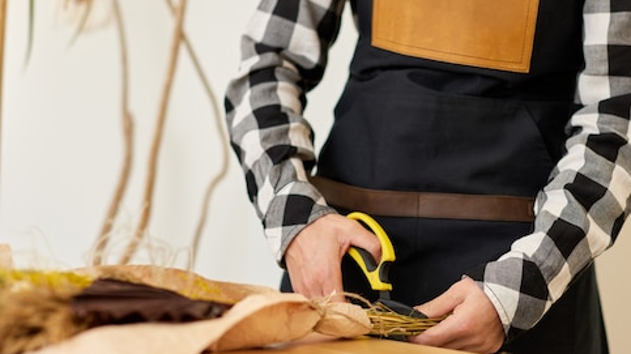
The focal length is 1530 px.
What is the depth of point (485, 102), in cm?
233.7
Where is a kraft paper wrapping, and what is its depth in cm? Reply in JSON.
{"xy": [187, 341], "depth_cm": 162.5}
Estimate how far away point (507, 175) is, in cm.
232.3
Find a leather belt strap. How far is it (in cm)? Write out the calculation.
Position in the image: (425, 203)
Endpoints: (310, 179), (532, 213)
Size in the image = sqrt((532 - 310)**2 + (213 - 179)**2) = 225 px
Physical size ~ 34.1 cm
Distance from the camera = focal length * physical size / size in the image = 1530 * 34.1 / 225 = 231.9 cm
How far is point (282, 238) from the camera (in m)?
2.263
